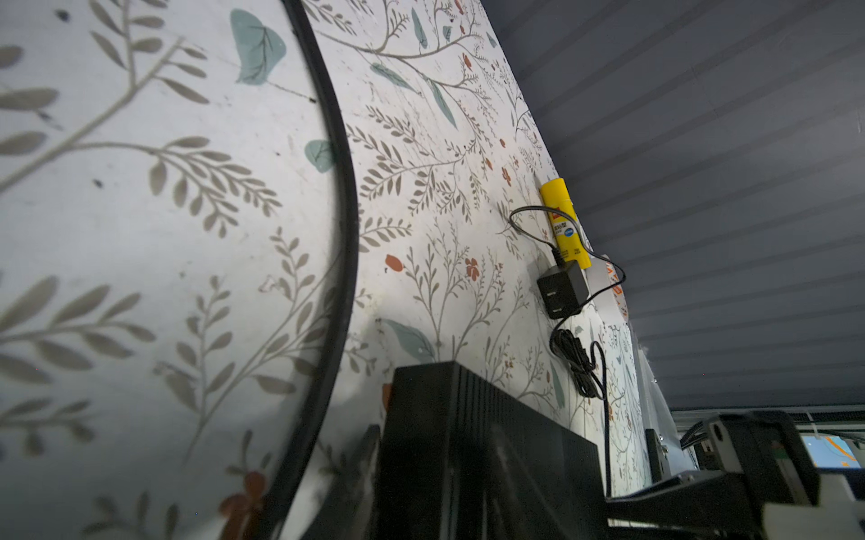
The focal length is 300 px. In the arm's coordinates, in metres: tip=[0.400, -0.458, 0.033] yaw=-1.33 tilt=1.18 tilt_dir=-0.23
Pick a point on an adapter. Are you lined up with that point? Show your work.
Adapter: at (561, 289)
Spot straight below the gripper: (429, 445)
Gap right in the picture: about 0.158 m
Gap up in the picture: about 0.104 m
Picture right, in the arm's axes = (cos(yaw), sin(yaw)) = (cos(-1.33), sin(-1.33)) = (0.238, -0.971)
Picture up, in the arm's axes = (-sin(yaw), cos(yaw)) = (0.971, 0.238)
Move = gap right * picture right + gap up * picture up = 0.158 * (0.238, -0.971) + 0.104 * (0.971, 0.238) = (0.139, -0.129) m
New position = tip + move = (0.400, -0.458) + (0.139, -0.129) = (0.539, -0.587) m
Length of the move = sqrt(0.139^2 + (-0.129)^2) = 0.190 m
Lined up (within 0.02 m)? 0.190 >= 0.02, so no
